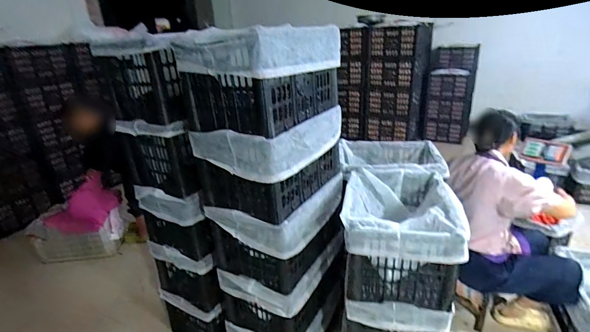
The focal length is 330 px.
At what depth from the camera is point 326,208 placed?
1.273m

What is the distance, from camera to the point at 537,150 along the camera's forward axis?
2.036 metres

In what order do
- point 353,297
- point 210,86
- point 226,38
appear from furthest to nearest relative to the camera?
point 353,297 > point 210,86 > point 226,38

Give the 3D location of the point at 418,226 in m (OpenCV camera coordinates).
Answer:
(0.389, 0.190, 1.038)

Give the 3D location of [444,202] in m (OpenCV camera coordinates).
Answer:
(0.501, 0.122, 1.109)

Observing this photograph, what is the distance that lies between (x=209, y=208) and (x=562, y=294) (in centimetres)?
153.9

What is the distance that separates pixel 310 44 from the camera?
40.24 inches

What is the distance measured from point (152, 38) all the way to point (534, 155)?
2.220 m

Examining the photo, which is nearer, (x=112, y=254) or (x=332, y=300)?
(x=332, y=300)

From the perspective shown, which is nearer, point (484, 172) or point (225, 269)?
point (225, 269)

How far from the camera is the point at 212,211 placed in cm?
117.0

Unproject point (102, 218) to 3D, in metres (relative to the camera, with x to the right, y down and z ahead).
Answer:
(-1.213, 0.333, 2.080)

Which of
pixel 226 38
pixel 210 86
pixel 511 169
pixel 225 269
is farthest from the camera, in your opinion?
pixel 511 169

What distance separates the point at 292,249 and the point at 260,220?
0.467ft

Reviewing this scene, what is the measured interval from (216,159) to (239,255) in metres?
0.386

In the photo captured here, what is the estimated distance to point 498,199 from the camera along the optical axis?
1.420 metres

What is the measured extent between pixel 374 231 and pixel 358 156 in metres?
0.721

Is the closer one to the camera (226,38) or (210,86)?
(226,38)

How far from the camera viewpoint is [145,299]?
5.839 ft

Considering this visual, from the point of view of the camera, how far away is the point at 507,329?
5.283ft

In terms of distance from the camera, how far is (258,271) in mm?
1189

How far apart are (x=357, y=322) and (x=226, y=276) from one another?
1.635 ft

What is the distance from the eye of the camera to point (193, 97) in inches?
40.12
